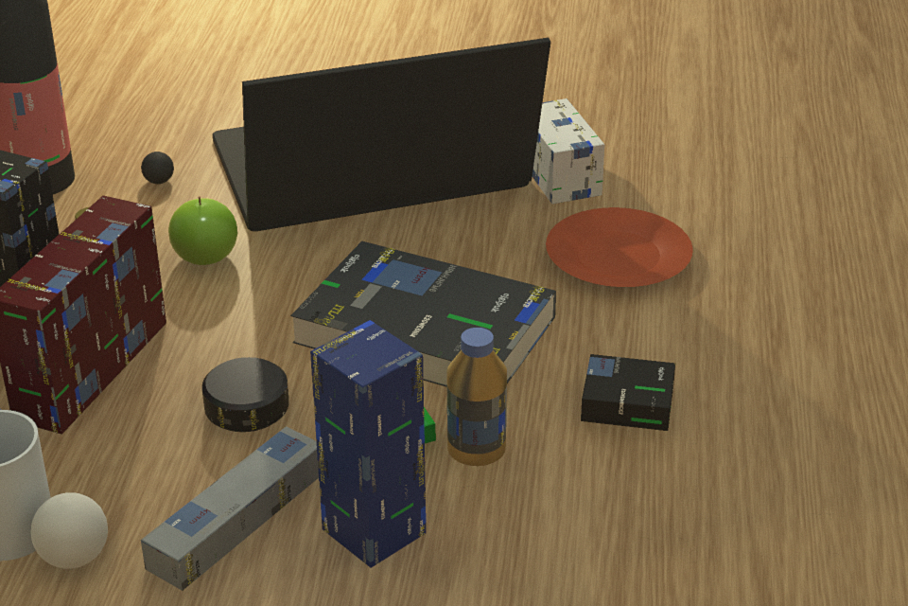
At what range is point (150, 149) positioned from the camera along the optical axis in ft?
6.84

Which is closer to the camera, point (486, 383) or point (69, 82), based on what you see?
point (486, 383)

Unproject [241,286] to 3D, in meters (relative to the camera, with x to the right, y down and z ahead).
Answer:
(-0.237, -0.019, 1.828)

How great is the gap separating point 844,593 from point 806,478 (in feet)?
0.50

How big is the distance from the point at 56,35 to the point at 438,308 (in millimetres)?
926

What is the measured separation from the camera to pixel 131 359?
171.4cm

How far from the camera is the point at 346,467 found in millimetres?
1418

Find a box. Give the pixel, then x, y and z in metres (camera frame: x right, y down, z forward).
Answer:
(370, 441), at (-0.071, 0.117, 1.380)

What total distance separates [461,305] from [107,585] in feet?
1.62

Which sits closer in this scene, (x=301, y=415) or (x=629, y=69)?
(x=301, y=415)

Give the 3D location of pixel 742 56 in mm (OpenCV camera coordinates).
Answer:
(405, -346, 2294)

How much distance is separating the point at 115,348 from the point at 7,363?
0.13m

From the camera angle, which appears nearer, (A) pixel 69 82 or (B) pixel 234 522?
(B) pixel 234 522

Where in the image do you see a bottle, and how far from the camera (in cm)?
(477,401), 152.9 cm

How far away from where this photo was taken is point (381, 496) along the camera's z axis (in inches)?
56.09

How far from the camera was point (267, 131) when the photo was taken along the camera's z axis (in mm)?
1811

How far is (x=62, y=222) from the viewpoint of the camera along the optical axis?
1.94 metres

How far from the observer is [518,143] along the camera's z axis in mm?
1944

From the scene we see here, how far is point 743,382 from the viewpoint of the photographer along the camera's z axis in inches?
66.18
